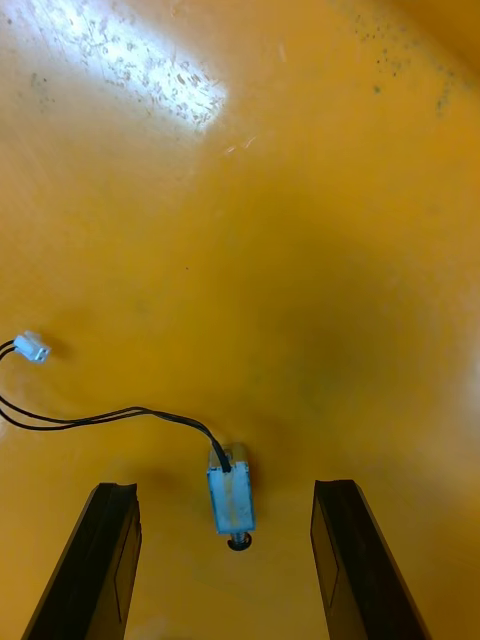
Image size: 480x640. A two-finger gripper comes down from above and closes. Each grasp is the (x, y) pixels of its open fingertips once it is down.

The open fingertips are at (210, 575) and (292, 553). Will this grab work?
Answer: No

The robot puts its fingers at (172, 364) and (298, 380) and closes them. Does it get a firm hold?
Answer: No

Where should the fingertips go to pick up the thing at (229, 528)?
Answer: [[172, 497], [290, 483]]

